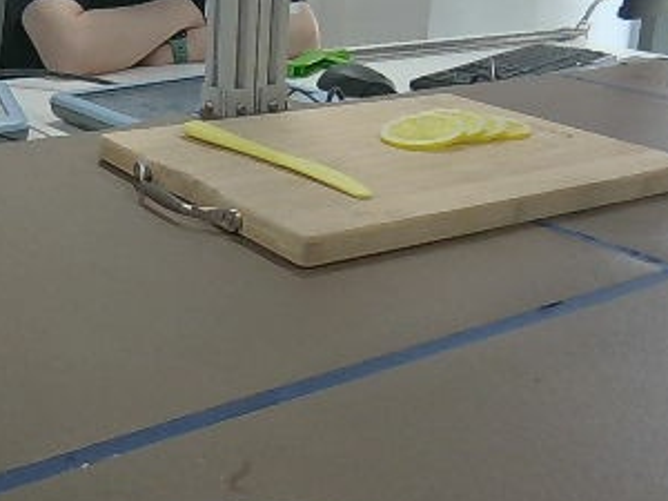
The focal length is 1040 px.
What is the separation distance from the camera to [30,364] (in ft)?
1.364

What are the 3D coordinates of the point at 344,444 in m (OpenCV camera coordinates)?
(0.003, 0.070, 0.379)

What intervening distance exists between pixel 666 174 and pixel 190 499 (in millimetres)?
469

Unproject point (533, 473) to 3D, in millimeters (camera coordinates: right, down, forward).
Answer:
(69, 78, 372)

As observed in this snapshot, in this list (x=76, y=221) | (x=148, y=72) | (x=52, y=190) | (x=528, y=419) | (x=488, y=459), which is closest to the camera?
(x=488, y=459)

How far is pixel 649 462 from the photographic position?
0.387 meters

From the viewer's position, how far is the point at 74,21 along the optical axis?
146.2 centimetres

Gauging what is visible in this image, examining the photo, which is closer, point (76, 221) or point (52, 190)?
point (76, 221)

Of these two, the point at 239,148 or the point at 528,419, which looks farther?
the point at 239,148

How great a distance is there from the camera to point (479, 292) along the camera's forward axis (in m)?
0.525

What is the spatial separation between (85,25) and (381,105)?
0.781m

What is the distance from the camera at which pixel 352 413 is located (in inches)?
15.80

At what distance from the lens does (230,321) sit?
1.547 ft

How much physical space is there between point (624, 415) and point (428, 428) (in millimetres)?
80

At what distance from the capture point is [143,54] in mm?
1535

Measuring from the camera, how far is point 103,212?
1.979 feet

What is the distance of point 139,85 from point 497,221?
76.7 cm

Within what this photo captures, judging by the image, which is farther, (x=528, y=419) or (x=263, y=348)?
(x=263, y=348)

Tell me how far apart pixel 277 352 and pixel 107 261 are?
12.9 centimetres

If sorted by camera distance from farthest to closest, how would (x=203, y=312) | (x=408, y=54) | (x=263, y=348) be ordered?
1. (x=408, y=54)
2. (x=203, y=312)
3. (x=263, y=348)

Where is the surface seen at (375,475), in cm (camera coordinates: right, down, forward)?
(1.4, 7.8, 36.2)

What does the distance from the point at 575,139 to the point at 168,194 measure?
1.032 ft

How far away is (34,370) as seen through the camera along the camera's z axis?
41.2 cm
